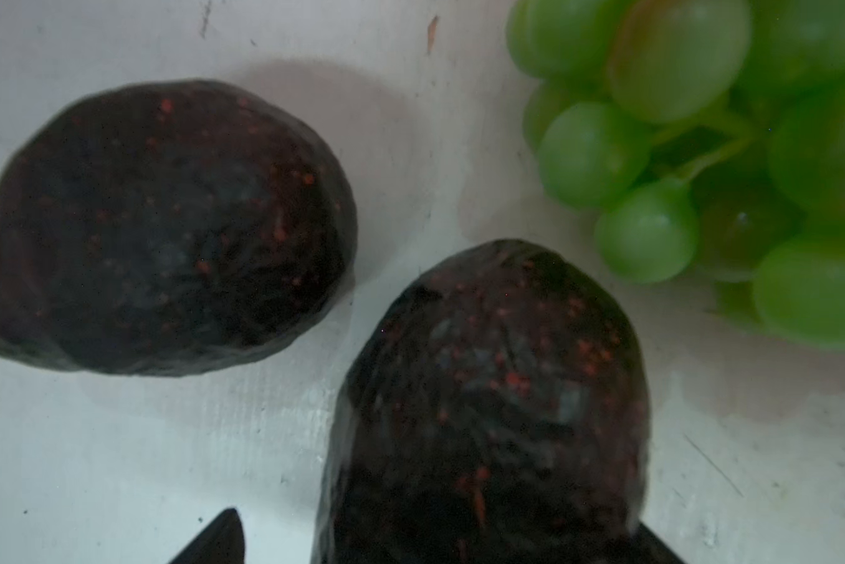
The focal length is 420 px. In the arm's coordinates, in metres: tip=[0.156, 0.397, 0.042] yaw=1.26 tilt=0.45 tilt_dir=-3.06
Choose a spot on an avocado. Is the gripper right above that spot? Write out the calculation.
Avocado: pixel (160, 250)
Going straight down, the gripper lands at: (440, 466)
Error right in the picture ~ -0.039 m
Error up in the picture ~ 0.058 m
Picture right, in the arm's axes = (cos(yaw), sin(yaw)) = (cos(1.26), sin(1.26)) = (0.306, 0.952)
Picture up, in the arm's axes = (-sin(yaw), cos(yaw)) = (-0.952, 0.306)
Move = error right * picture right + error up * picture up = -0.039 * (0.306, 0.952) + 0.058 * (-0.952, 0.306) = (-0.067, -0.019) m
Target = tip + move = (0.156, 0.397) + (-0.067, -0.019) = (0.089, 0.378) m
Length of the move = sqrt((-0.067)**2 + (-0.019)**2) = 0.070 m
Lined up (within 0.02 m)? 0.070 >= 0.02, so no
